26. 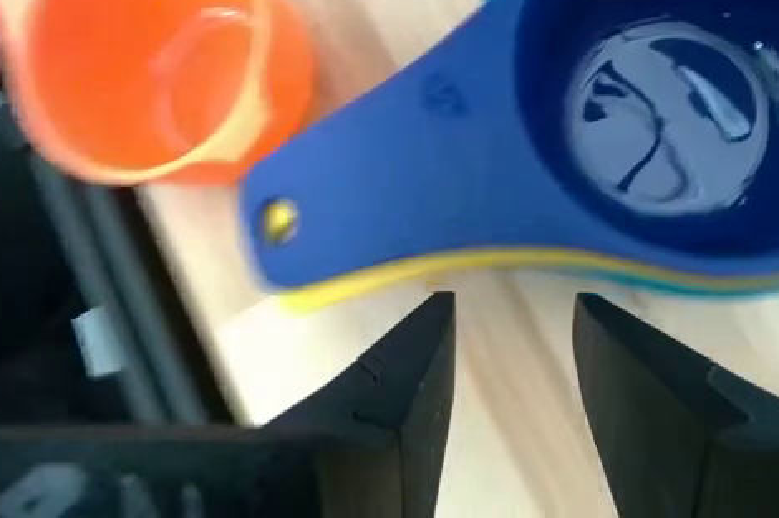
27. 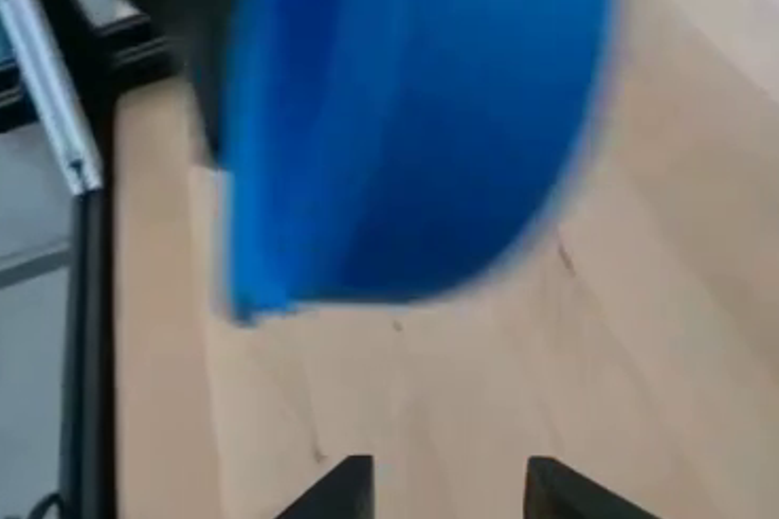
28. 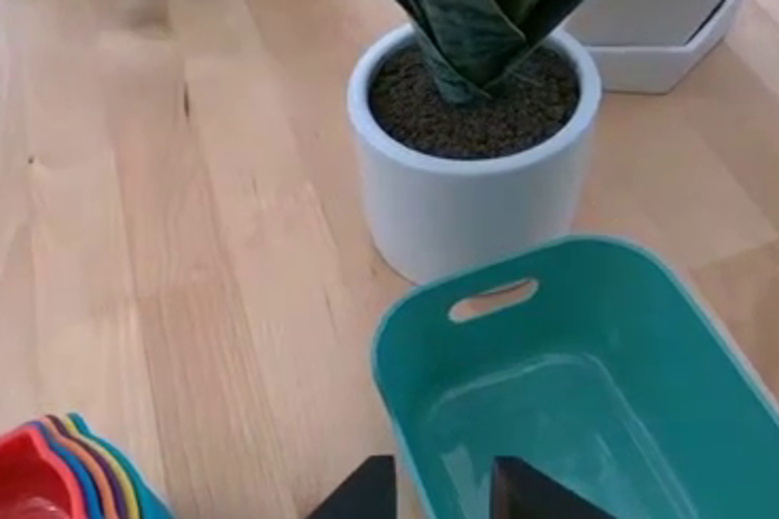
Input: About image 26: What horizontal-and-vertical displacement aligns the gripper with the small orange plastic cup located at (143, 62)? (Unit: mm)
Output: left: 111 mm and up: 43 mm
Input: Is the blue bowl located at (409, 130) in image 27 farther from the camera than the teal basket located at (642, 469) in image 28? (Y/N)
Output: N
